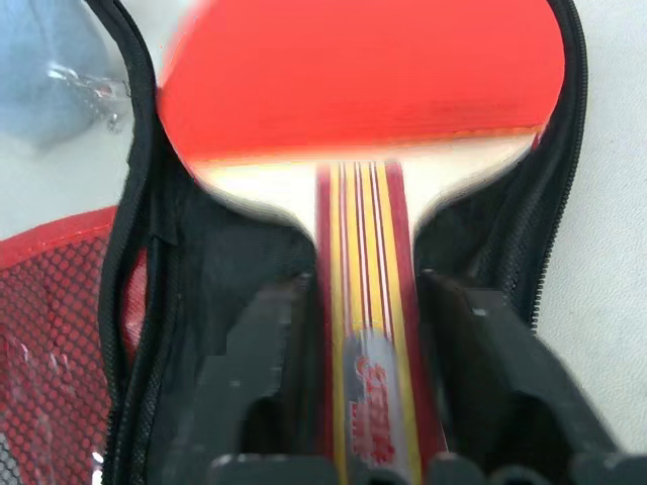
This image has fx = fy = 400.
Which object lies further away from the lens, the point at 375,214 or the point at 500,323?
point at 375,214
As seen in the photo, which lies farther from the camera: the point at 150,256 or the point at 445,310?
point at 150,256
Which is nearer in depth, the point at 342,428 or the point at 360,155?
point at 342,428
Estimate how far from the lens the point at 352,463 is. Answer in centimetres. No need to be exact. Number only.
8
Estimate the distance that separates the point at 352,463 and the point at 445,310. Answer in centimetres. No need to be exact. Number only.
3
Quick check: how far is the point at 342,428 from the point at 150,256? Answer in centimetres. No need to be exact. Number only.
11
